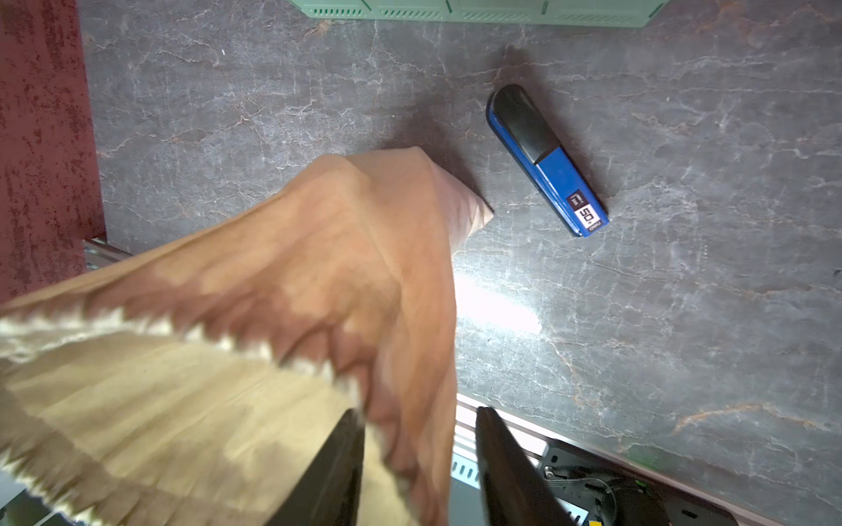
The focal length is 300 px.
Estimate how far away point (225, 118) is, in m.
0.39
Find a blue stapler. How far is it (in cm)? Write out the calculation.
Position in the image: (546, 158)
Edges: (495, 90), (593, 233)
Span in pixels = √((593 − 495)² + (233 − 90)²) = 173 px
Actual span ≈ 14.6 cm
Depth = focal length × actual span / span in pixels = 300 × 14.6 / 173 = 25.3 cm
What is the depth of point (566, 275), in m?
0.32
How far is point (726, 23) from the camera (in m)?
0.23
